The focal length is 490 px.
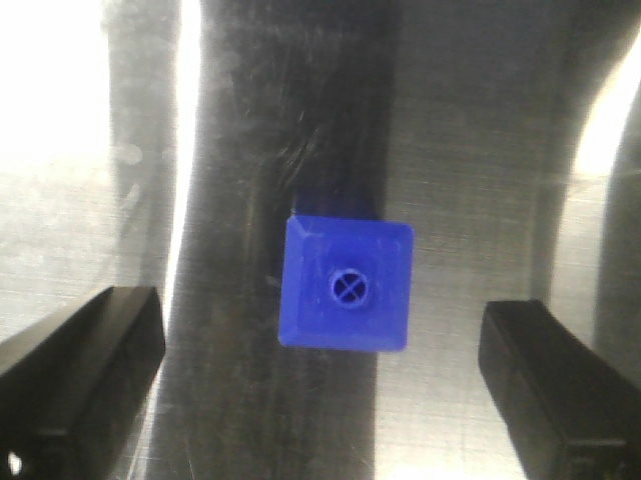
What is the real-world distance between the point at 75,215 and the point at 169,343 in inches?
2.99

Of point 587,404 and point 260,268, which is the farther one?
point 260,268

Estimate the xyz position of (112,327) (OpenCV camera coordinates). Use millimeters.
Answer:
(-38, 22, 98)

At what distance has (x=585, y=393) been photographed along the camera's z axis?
0.272ft

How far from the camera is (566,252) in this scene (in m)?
0.247

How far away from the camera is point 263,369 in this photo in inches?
9.45

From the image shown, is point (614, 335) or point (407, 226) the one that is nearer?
point (407, 226)

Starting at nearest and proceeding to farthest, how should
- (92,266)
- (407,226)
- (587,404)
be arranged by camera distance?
(587,404) → (407,226) → (92,266)

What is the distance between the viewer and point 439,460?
0.242 metres

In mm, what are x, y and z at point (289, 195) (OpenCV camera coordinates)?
(-9, -11, 242)

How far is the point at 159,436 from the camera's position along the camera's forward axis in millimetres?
238

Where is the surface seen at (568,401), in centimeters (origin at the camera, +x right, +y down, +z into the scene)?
(4.3, 3.0, 8.2)

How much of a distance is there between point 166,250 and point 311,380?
0.309 ft

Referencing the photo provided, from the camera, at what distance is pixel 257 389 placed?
0.787 feet

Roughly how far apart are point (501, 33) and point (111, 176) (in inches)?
8.04

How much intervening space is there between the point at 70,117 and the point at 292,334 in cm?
15.5

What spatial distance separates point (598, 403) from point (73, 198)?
8.95 inches

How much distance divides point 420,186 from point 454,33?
0.257ft

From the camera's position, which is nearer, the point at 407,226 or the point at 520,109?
the point at 407,226

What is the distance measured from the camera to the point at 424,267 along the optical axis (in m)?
0.244

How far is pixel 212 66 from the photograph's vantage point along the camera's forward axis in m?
0.242

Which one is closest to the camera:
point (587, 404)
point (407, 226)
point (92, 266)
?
point (587, 404)

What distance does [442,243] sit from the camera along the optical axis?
9.64 inches
